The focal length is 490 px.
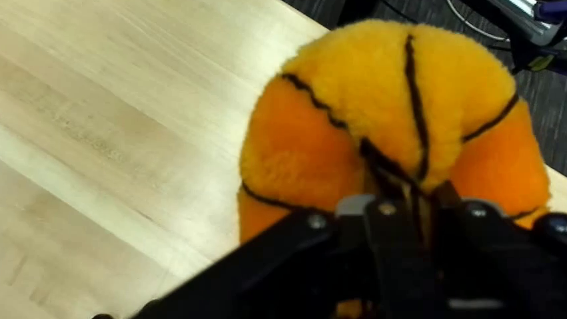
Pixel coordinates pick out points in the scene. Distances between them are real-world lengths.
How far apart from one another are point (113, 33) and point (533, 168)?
0.442 metres

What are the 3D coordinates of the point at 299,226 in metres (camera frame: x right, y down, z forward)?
(0.004, 0.016, 0.117)

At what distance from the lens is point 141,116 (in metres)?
0.479

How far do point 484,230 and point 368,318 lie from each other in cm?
4.2

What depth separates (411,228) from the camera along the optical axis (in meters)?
0.118

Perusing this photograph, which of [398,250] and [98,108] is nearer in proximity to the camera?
[398,250]

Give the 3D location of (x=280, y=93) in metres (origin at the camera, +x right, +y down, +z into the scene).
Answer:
(-0.001, -0.024, 0.173)

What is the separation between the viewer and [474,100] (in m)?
0.158

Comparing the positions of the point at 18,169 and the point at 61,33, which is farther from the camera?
the point at 61,33

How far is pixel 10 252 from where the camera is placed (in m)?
0.442

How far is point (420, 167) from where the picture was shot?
0.478 ft

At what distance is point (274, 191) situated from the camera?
0.549ft

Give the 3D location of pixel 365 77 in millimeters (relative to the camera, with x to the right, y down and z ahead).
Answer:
(27, -27, 159)

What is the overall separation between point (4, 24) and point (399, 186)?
1.596 ft

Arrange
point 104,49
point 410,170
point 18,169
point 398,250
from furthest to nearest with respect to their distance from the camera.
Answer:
point 104,49 → point 18,169 → point 410,170 → point 398,250

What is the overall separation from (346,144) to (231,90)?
344 mm

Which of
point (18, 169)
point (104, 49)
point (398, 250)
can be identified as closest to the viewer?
point (398, 250)

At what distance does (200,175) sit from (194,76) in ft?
0.333

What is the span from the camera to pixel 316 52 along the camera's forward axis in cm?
17.2

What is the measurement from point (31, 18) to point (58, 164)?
15.4 cm

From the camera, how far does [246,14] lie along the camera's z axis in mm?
510

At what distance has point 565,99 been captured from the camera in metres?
1.638

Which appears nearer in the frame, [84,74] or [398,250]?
[398,250]
